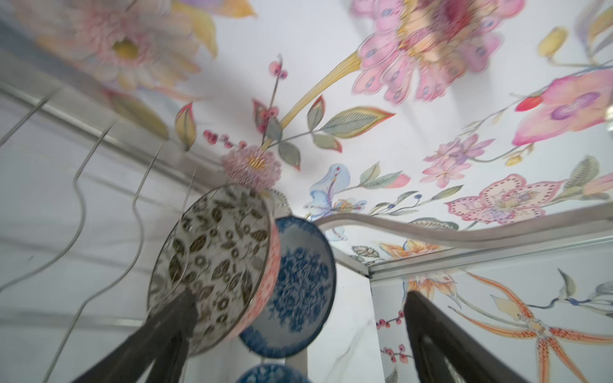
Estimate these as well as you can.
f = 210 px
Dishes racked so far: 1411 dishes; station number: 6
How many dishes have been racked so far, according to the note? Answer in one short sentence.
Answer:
So far, 1411 dishes have been racked.
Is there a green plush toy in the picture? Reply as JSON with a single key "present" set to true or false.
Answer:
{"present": false}
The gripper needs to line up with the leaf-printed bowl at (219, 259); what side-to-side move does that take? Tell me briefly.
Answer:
Estimate: 7.5 centimeters left.
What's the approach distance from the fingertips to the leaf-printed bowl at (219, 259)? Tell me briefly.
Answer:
Roughly 9.2 centimeters ahead of the tips.
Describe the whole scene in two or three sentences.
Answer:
Patterned bowls stand on their sides by a pale wire rack, one with a leaf print inside and a pink outside, and others in blue. Behind them is a white surface covered with colorful flowers and leaves. Two dark, blurry gripper fingers show at the bottom of the view.
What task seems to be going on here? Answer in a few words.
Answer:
Handling bowls in a dish rack
